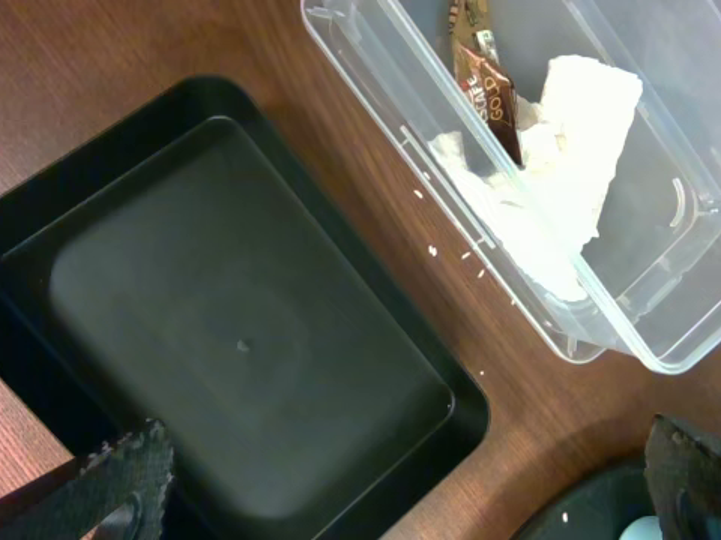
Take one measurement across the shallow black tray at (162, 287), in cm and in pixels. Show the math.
Physical size ≈ 19.3 cm
Edge pixels: (75, 452), (353, 233)
Apparent size = √((353 - 75)² + (452 - 233)²) = 354 px
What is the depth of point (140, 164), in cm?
29.6
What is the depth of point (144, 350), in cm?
29.4
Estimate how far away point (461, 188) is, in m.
0.33
